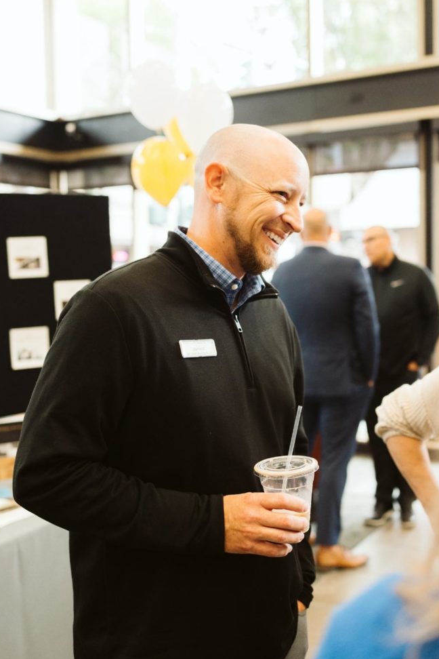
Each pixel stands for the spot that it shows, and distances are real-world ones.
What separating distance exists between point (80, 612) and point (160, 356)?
0.47m

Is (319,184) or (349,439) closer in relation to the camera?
(349,439)

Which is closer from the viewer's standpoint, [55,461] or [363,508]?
[55,461]

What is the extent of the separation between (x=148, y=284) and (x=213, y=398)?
0.78 ft

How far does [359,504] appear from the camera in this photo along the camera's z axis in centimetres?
455

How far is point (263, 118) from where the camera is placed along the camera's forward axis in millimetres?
6223

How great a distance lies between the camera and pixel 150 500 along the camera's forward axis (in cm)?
111

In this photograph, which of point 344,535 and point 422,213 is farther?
point 422,213

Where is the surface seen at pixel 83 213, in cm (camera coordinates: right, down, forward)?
(-59, -50, 292)

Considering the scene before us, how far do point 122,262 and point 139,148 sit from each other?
2.29m

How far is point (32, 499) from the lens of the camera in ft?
3.63

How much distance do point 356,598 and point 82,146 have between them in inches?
291

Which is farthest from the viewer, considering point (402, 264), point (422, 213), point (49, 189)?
point (49, 189)

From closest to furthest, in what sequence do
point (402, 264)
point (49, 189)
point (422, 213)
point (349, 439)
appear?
point (349, 439) → point (402, 264) → point (422, 213) → point (49, 189)

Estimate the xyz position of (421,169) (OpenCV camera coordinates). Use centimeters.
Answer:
(166, -132, 554)

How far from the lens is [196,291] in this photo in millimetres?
1275

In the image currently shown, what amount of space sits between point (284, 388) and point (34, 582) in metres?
1.09

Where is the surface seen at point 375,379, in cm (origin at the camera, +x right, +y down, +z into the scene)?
(98, 31, 425)

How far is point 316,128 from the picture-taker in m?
5.93

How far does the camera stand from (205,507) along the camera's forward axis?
113 cm

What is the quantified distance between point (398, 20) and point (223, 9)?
1818mm

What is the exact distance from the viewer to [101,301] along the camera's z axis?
3.77 ft

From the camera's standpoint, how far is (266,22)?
633 centimetres
